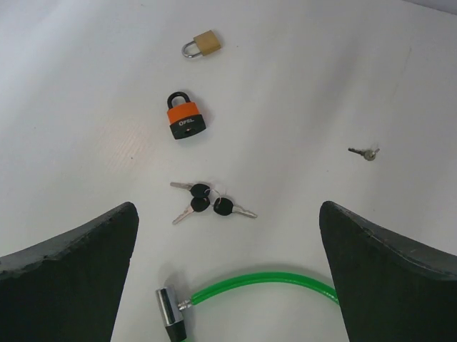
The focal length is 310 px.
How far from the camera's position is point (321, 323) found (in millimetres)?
332

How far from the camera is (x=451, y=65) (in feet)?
1.455

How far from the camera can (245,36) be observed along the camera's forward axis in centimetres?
48.6

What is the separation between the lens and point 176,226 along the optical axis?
1.251ft

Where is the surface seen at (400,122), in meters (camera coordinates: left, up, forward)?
(-0.234, 0.066, 0.415)

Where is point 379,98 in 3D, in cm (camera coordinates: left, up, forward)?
(-21.2, 10.3, 43.0)

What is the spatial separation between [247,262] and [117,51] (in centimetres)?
38.3

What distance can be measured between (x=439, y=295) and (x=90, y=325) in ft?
0.325

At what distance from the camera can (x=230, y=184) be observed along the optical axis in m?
0.397

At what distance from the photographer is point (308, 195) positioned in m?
0.384

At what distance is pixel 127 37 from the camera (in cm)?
50.0

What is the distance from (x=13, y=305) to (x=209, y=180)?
0.336 metres

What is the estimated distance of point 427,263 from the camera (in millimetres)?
74

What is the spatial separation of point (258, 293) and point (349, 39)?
15.60 inches

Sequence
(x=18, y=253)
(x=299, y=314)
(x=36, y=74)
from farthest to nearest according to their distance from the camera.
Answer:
1. (x=36, y=74)
2. (x=299, y=314)
3. (x=18, y=253)

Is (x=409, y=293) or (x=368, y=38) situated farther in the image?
(x=368, y=38)

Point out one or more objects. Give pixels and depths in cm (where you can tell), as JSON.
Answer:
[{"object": "green plastic-coated cable lock", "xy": [259, 280]}, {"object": "small brass padlock", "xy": [204, 44], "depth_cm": 46.9}, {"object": "lone small silver key", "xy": [364, 151], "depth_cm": 40.2}]

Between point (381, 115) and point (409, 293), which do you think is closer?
point (409, 293)
